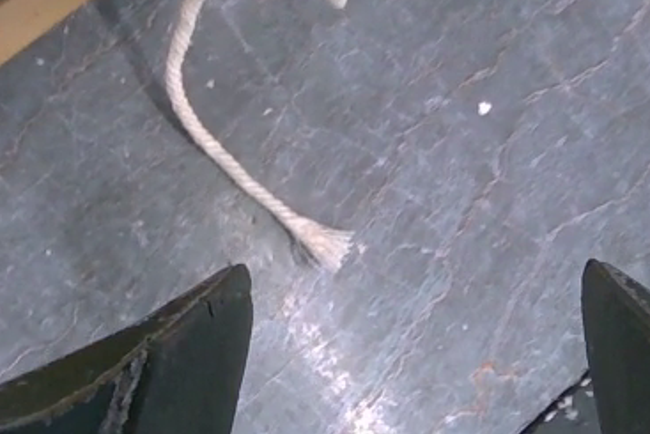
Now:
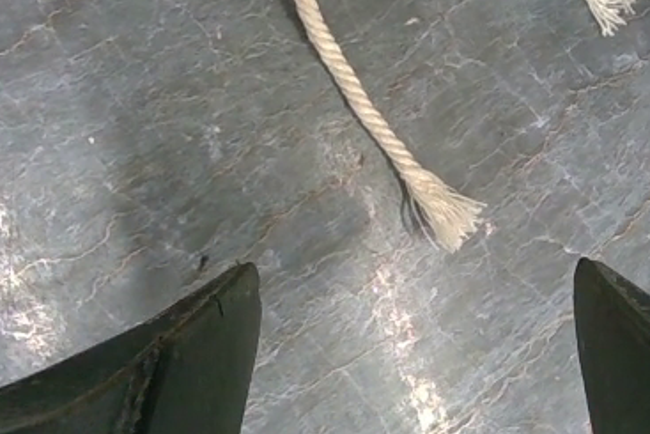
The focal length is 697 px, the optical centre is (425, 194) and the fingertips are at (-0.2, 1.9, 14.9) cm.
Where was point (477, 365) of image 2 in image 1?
[377, 352]
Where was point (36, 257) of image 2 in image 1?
[24, 349]
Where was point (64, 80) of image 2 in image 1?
[18, 213]
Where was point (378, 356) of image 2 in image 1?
[300, 362]
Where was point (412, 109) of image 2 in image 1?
[283, 175]
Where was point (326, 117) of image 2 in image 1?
[220, 195]
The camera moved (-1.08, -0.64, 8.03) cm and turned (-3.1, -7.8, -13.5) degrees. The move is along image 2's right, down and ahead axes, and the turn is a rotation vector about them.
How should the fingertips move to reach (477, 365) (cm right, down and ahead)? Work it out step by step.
In image 1: (377, 352)
Lens distortion: small
Without the rotation = (377, 352) rotated by (3.1, 7.8, 13.5) degrees = (440, 308)
Parallax in y = 308 − 365 = -57 px
Pixels from centre = 308 − 194 = 114 px
Depth = (focal length × move down − pixels from centre × move ahead) ÷ parallax = (697 × (-0.64) − 114 × 8.03) ÷ (-57) = (-446.08 − 915.42) ÷ (-57) = -1361.5 ÷ (-57) = 23.9 cm
Right of the camera = (x − centre x) × depth ÷ focal length = (477 − 425) × 23.9 ÷ 697 = 1.8 cm
Down from the camera = (y − centre y) × depth ÷ focal length = (365 − 194) × 23.9 ÷ 697 = 5.9 cm
Offset = (right, down, depth) − fingertips = (1.8, 5.9, 23.9) − (-0.2, 1.9, 14.9) = (2.0, 4.0, 9.0) cm
Between the fingers? no
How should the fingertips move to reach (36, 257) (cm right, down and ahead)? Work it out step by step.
In image 1: (24, 349)
Lens distortion: small
Without the rotation = (24, 349) rotated by (3.1, 7.8, 13.5) degrees = (125, 221)
Parallax in x = 125 − 36 = 89 px
Pixels from centre = 125 − 425 = -300 px
Depth = (focal length × move right − pixels from centre × move ahead) ÷ parallax = (697 × (-1.08) − (-300) × 8.03) ÷ 89 = (-752.76 − (-2409)) ÷ 89 = 1656.24 ÷ 89 = 18.6 cm
Right of the camera ≈ -10.5 cm
Down from the camera ≈ 1.7 cm
Offset = (right, down, depth) − fingertips = (-10.5, 1.7, 18.6) − (-0.2, 1.9, 14.9) = (-10.3, -0.2, 3.7) cm
Between the fingers? no
